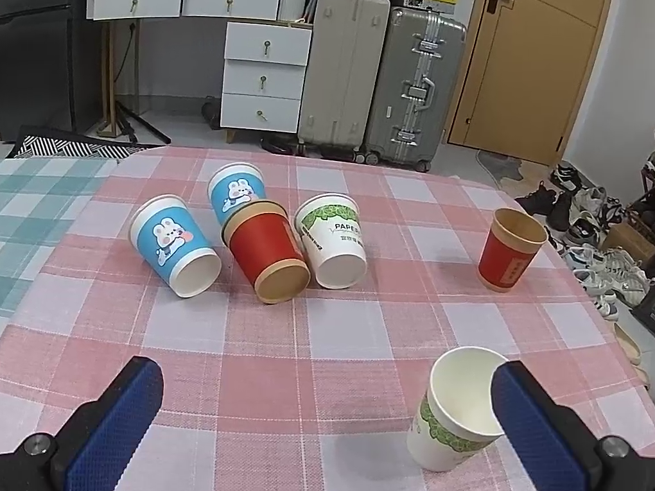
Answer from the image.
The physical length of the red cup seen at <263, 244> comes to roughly 10.2 cm.
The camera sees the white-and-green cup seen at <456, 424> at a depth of 21.3 cm.
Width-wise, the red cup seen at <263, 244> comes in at 6.0 cm.
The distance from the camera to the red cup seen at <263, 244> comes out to 36.8 cm.
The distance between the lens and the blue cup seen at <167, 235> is 34.9 cm.
